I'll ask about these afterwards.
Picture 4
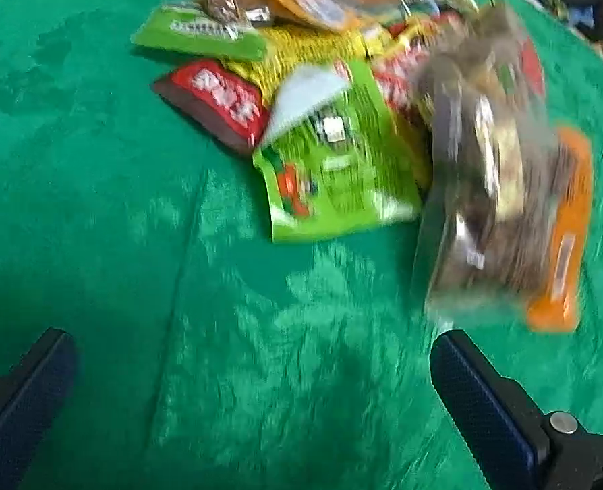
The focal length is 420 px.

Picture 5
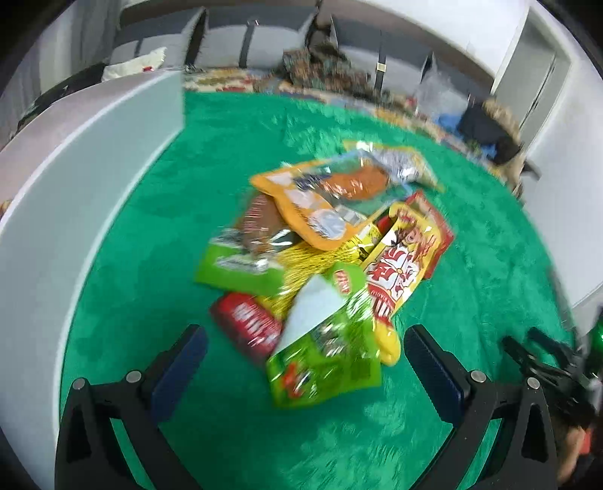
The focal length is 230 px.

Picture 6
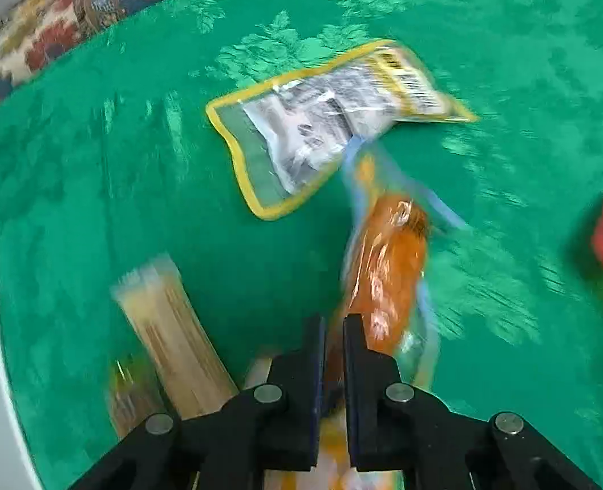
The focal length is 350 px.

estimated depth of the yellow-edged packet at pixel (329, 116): 195 millimeters
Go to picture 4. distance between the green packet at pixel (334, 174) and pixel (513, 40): 131 millimeters
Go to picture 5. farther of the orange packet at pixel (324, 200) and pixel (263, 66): Pixel (263, 66)
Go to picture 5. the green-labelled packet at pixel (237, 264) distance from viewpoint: 157 millimeters
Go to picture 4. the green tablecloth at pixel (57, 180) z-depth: 137 millimeters
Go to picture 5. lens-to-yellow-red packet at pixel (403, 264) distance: 179 millimeters
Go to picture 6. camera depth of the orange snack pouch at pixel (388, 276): 136 millimeters
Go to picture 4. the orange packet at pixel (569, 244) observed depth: 197 millimeters
